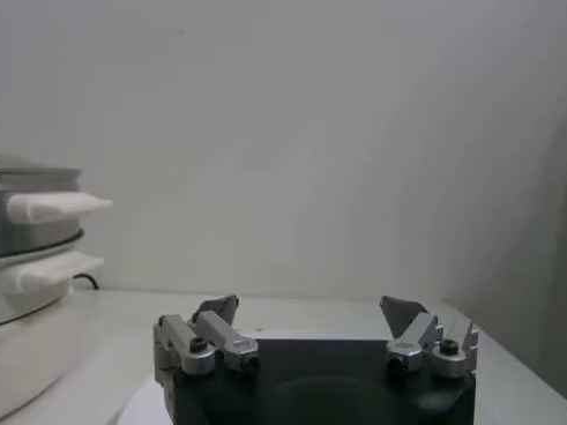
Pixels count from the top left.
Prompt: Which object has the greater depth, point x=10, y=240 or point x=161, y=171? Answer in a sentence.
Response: Of point x=10, y=240 and point x=161, y=171, the one sitting further away is point x=161, y=171.

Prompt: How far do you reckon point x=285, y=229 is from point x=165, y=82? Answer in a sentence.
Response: The estimated distance from point x=165, y=82 to point x=285, y=229 is 0.326 meters.

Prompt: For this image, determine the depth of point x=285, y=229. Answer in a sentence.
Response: The camera's distance to point x=285, y=229 comes out to 0.670 meters.

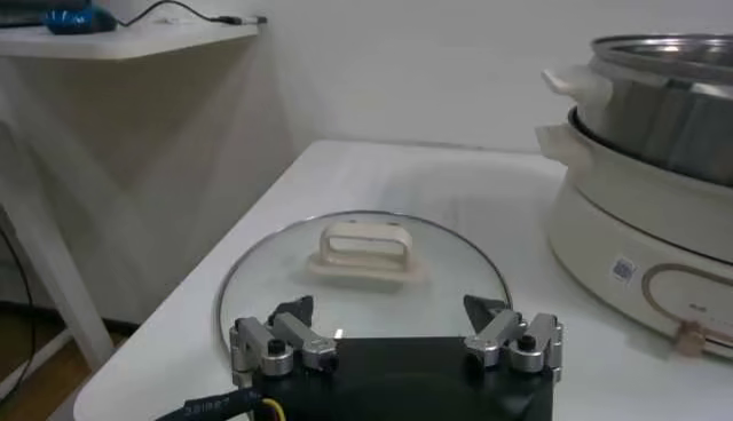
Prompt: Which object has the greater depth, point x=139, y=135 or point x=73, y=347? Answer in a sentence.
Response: Of point x=139, y=135 and point x=73, y=347, the one sitting further away is point x=73, y=347.

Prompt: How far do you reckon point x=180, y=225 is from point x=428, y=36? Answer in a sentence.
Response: The estimated distance from point x=428, y=36 to point x=180, y=225 is 0.771 meters.

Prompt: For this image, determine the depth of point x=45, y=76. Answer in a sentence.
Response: The camera's distance to point x=45, y=76 comes out to 0.851 meters.

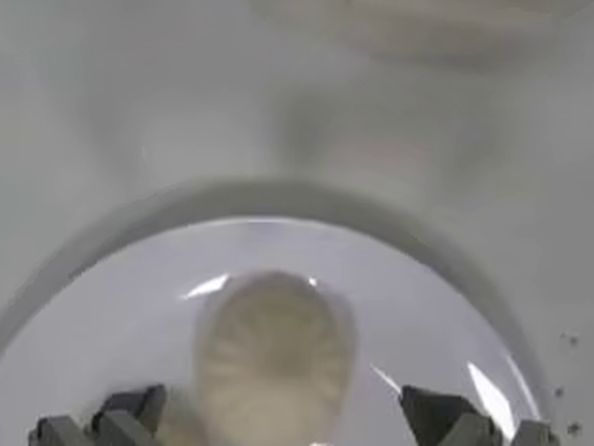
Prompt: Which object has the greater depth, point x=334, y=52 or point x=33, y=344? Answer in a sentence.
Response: Of point x=334, y=52 and point x=33, y=344, the one sitting further away is point x=334, y=52.

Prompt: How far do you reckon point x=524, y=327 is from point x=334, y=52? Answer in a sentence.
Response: The estimated distance from point x=334, y=52 to point x=524, y=327 is 0.189 meters.

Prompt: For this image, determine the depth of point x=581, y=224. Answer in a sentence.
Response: The camera's distance to point x=581, y=224 comes out to 0.367 meters.

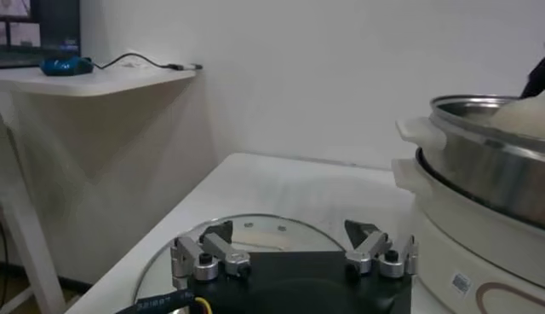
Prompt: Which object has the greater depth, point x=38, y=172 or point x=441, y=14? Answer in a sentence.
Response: Of point x=38, y=172 and point x=441, y=14, the one sitting further away is point x=38, y=172.

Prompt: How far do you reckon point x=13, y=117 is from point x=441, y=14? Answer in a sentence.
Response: The estimated distance from point x=441, y=14 to point x=13, y=117 is 1.300 meters.

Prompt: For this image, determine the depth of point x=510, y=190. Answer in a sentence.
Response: The camera's distance to point x=510, y=190 comes out to 0.239 meters.

